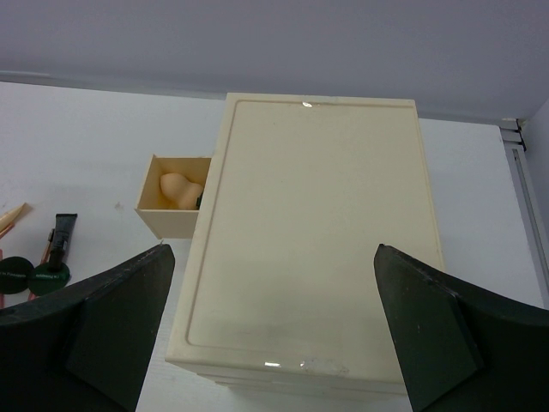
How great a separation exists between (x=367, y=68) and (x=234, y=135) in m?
0.390

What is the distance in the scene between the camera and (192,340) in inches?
7.96

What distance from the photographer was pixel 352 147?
0.901 feet

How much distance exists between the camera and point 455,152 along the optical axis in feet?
1.852

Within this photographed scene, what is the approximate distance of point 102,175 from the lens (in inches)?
22.30

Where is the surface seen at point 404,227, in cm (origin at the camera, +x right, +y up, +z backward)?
(9.3, -1.6, -23.5)

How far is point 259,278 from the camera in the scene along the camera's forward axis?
0.221 meters

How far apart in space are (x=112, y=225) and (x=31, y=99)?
37.2 centimetres

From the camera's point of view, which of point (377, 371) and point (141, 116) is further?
point (141, 116)

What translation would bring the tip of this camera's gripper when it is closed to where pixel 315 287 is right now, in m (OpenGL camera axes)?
(0.028, -0.032, -0.067)

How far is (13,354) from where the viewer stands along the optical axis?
0.060m

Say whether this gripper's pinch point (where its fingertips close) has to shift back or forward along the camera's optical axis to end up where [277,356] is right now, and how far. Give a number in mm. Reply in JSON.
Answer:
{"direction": "forward", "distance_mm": 47}

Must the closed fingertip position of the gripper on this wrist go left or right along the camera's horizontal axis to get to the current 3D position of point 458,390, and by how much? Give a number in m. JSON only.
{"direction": "right", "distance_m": 0.045}

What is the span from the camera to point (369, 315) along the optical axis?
0.206 metres

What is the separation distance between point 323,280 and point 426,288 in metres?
0.125

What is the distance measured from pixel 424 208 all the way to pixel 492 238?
0.323 metres

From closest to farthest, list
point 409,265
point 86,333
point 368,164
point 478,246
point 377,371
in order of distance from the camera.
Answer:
1. point 86,333
2. point 409,265
3. point 377,371
4. point 368,164
5. point 478,246

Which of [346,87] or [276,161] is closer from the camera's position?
[276,161]

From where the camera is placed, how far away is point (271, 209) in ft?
0.812

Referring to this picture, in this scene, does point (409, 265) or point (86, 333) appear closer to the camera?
point (86, 333)

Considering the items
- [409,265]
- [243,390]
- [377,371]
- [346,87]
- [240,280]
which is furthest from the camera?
[346,87]

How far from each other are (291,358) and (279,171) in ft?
0.443

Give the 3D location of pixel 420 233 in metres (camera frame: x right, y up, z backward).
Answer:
(0.103, -0.020, -0.232)

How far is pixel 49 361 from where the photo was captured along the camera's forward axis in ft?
0.228

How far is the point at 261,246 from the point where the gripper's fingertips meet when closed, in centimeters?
8.5

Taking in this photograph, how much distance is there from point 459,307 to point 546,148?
2.076ft

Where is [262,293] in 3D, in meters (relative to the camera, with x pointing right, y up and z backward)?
(-0.006, -0.057, -0.216)
